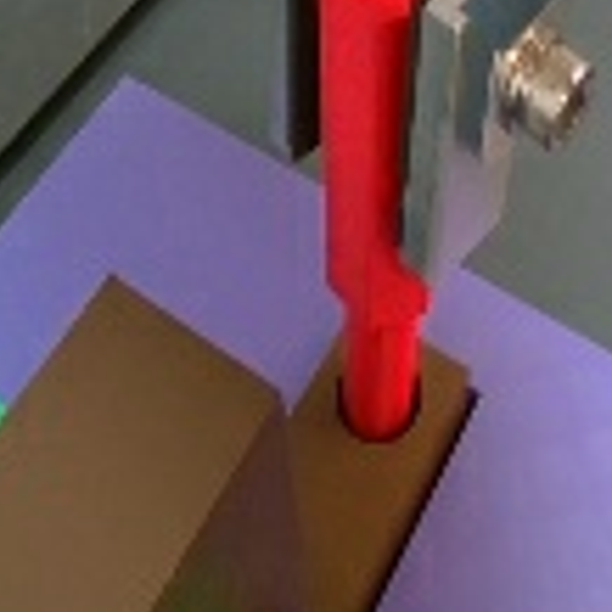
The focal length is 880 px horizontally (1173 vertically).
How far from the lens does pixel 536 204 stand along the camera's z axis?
0.987 feet

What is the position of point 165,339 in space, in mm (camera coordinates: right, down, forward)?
(-19, 3, 118)

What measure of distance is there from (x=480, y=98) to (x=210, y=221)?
127mm

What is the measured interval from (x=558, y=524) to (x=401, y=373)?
0.04 meters

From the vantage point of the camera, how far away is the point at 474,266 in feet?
0.95

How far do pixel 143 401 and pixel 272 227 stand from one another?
0.12 meters

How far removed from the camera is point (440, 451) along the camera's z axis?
198 millimetres

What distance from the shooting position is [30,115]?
33.6 centimetres

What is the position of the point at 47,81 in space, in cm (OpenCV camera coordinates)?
(-9.8, -6.4, 34.0)

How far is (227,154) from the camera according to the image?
0.815 ft

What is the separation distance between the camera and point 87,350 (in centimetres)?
11.8

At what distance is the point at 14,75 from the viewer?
0.33m

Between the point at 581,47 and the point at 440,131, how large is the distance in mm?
236

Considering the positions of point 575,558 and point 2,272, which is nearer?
point 575,558

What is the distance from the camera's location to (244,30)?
1.177 feet

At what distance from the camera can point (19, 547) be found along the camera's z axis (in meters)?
0.10

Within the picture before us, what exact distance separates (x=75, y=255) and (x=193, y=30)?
0.15 meters

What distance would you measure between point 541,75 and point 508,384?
0.10m

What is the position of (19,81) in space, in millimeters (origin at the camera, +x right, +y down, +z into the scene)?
(-107, -63, 334)
